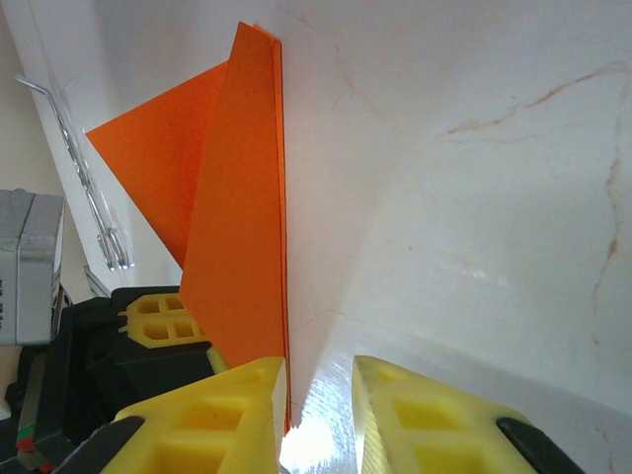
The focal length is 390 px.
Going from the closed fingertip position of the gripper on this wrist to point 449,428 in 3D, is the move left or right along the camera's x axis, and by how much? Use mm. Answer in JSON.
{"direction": "right", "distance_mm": 23}

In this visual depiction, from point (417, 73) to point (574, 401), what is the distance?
0.092m

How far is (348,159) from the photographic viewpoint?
12.9 centimetres

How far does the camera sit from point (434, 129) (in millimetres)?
102

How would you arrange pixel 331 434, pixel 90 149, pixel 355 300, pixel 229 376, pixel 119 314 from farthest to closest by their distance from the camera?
1. pixel 90 149
2. pixel 331 434
3. pixel 119 314
4. pixel 355 300
5. pixel 229 376

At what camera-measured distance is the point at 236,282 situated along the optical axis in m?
0.162

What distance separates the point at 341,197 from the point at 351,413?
102 mm

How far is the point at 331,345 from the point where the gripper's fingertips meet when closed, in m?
0.077

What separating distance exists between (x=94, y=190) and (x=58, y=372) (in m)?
0.327

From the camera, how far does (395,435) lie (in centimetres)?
5.9

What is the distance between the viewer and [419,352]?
0.430 ft

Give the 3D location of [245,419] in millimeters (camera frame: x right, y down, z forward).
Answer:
(-11, 30, 64)

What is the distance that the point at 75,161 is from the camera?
0.428 meters

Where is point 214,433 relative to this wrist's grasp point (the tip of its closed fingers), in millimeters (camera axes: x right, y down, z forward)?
(-17, -3, -34)

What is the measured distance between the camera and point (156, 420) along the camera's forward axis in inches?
2.48

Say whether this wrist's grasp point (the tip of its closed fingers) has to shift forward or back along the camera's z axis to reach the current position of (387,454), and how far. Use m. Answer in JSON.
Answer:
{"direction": "back", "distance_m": 0.039}

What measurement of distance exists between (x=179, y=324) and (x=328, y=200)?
93 mm

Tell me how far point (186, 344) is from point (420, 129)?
129mm

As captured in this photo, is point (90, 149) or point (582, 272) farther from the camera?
point (90, 149)

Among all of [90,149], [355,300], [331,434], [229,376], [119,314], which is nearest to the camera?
[229,376]

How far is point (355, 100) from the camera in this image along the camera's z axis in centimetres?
11.9

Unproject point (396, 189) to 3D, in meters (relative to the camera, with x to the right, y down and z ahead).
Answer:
(0.025, -0.015, 0.118)

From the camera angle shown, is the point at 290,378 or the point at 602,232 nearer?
the point at 602,232

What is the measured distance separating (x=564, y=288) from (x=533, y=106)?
42 mm

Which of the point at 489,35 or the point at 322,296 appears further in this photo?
the point at 322,296

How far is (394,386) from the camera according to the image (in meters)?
0.074

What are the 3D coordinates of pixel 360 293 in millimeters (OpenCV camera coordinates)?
(17, 21, 145)
